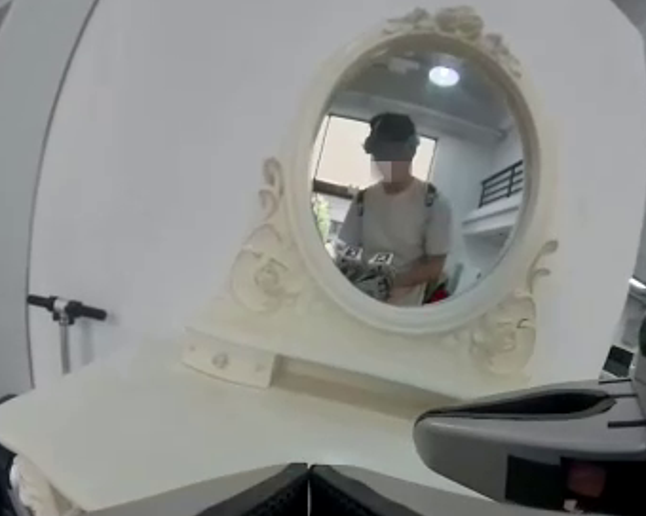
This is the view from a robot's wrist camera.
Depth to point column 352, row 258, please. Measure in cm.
58.8 cm
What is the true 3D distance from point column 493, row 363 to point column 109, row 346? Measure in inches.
37.2 in
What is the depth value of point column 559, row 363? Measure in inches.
21.5 in
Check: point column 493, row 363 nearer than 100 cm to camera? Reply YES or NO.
YES
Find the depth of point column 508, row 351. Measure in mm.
528 mm
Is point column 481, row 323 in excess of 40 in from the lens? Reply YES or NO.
NO
